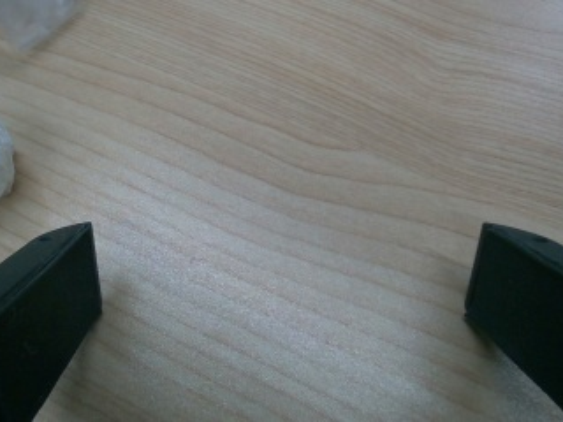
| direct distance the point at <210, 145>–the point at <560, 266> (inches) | 3 |
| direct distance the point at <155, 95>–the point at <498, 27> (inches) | 5 |
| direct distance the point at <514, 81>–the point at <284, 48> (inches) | 3 |
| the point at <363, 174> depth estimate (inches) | 4 |
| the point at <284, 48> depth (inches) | 5 |
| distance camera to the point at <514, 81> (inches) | 5 |
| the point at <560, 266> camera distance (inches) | 3 |
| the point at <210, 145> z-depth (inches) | 4 |
